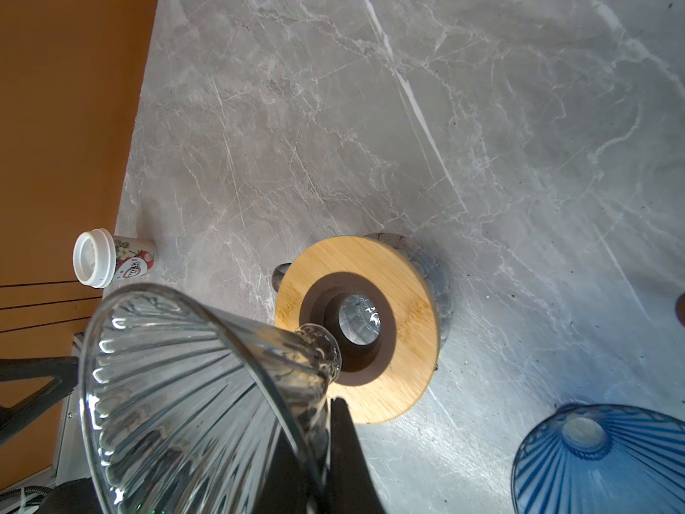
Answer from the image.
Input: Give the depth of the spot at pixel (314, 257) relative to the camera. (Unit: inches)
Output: 6.8
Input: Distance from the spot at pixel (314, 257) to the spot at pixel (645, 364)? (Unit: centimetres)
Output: 22.1
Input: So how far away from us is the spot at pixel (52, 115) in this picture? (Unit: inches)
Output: 15.0
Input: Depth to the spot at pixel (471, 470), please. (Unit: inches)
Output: 9.5
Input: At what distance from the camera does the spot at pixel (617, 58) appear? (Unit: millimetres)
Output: 200
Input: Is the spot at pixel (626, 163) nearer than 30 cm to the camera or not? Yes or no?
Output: Yes.
